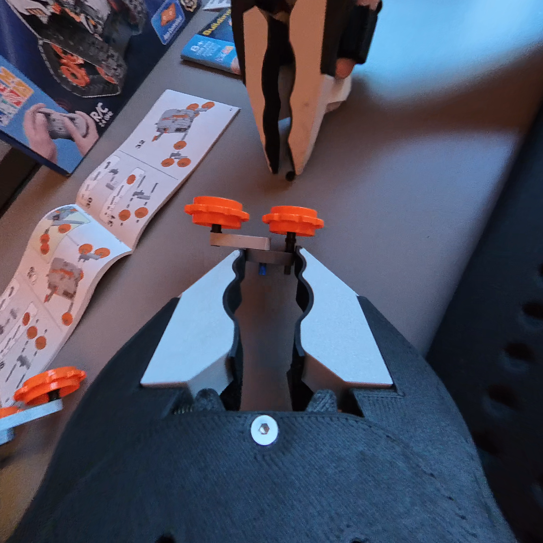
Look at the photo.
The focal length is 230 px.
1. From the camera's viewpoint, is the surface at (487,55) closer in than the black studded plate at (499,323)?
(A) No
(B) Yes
(A)
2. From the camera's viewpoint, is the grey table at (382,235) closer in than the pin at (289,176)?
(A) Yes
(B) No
(A)
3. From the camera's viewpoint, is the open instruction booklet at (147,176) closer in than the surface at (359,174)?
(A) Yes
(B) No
(B)
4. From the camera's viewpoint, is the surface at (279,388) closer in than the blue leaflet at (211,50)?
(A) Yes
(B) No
(A)
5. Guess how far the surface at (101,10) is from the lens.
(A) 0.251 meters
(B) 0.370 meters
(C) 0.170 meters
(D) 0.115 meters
(A)
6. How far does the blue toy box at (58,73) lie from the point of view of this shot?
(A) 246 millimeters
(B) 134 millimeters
(A)
